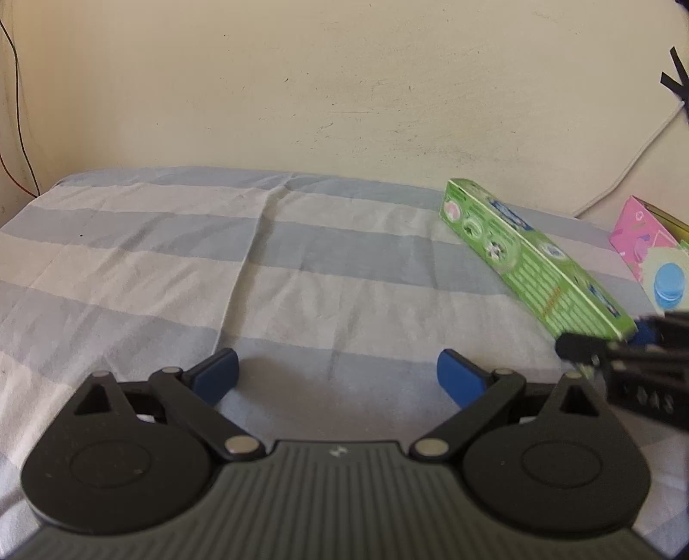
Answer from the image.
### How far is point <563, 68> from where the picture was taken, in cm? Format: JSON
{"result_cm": 22.6}

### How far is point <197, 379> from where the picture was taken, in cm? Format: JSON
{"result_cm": 10.0}

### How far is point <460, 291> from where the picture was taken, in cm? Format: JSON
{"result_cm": 20.4}

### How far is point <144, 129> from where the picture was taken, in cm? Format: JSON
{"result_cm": 32.0}

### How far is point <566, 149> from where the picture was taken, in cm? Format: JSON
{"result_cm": 28.8}

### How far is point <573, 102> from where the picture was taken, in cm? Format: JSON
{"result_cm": 24.9}

